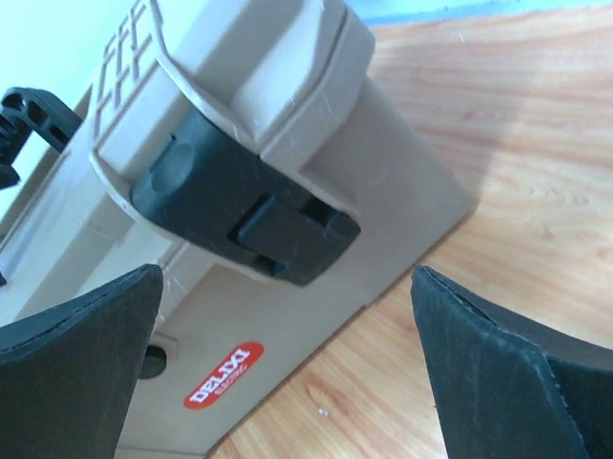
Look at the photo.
Question: Give a pixel on a black latch, and its distance along the optical axis in millimetres.
Answer: (252,207), 190 mm

Question: Please tell me the depth of the point at (374,224) as seen from the camera. Answer in millimetres. Number only.
Answer: 259

